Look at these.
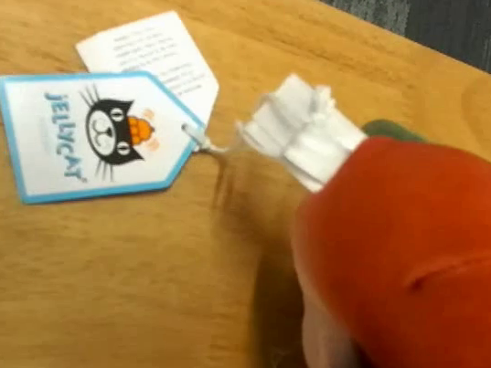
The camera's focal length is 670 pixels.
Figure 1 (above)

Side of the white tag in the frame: left.
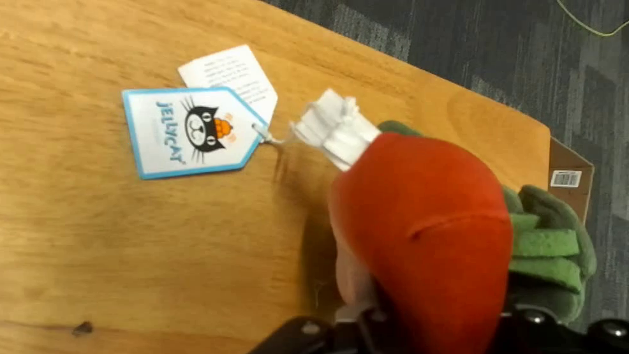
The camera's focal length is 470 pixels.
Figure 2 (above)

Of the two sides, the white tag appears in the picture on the left.
